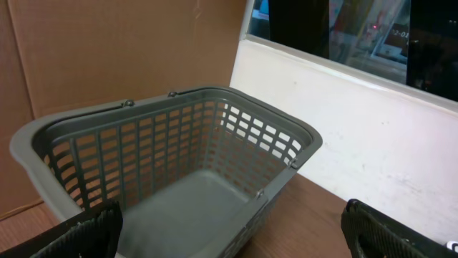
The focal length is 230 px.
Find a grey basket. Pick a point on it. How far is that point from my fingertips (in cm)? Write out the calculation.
Where the fingertips would meet: pixel (228, 211), depth ≈ 9.5 cm
Grey basket: pixel (111, 150), depth ≈ 40.6 cm
Forward = object depth - fingertip depth = 40.6 - 9.5 = 31.1 cm
Right of the fingertips ≈ -20.8 cm
Down from the fingertips ≈ 0.4 cm
Distance = √(forward² + right² + down²) = √(31.1² + (-20.8)² + 0.4²) = 37.4 cm
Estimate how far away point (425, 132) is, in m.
0.57
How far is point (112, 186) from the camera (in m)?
0.45
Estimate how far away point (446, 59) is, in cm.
53.8
